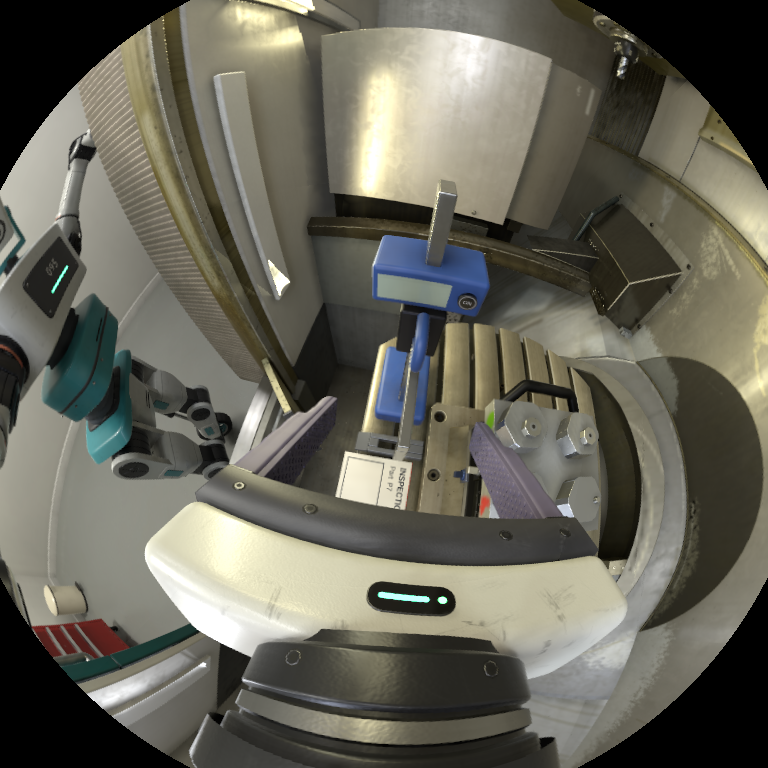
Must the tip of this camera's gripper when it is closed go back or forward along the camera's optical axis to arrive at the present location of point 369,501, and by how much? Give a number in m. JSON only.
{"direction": "forward", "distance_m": 0.152}

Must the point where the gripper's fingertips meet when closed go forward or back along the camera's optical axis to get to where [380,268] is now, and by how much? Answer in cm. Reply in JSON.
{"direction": "back", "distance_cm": 2.8}

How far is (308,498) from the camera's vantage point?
7.0 centimetres

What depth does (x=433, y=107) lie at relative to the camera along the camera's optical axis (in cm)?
26.5

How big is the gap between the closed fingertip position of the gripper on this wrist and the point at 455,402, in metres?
0.263

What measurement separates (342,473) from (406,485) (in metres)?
0.099

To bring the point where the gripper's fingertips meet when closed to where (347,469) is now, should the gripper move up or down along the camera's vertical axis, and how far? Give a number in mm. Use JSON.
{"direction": "down", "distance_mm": 98}

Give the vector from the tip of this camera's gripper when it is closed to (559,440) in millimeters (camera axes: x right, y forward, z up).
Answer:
(199, 58, -37)

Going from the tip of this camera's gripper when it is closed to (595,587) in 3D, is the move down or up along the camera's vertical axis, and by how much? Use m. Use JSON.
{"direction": "down", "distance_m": 0.022}

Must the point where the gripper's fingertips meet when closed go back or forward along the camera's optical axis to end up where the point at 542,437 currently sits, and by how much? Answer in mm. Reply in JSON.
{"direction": "forward", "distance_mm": 40}

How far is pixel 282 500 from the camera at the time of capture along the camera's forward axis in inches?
2.62

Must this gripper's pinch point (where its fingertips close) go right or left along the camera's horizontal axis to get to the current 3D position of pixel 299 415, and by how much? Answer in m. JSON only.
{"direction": "left", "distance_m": 0.070}

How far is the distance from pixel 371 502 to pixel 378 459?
0.068m

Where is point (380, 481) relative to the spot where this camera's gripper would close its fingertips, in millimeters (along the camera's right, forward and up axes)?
(-22, 167, -115)

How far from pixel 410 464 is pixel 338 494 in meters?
0.119

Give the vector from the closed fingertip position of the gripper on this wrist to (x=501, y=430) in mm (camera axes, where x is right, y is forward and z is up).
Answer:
(112, 56, -19)

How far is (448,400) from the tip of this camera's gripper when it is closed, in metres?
0.259

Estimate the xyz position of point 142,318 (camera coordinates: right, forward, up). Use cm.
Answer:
(-230.3, 165.0, 62.5)

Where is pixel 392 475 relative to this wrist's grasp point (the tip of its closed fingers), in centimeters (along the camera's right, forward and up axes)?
(-0.4, 17.2, -10.7)

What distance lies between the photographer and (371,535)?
0.060 meters
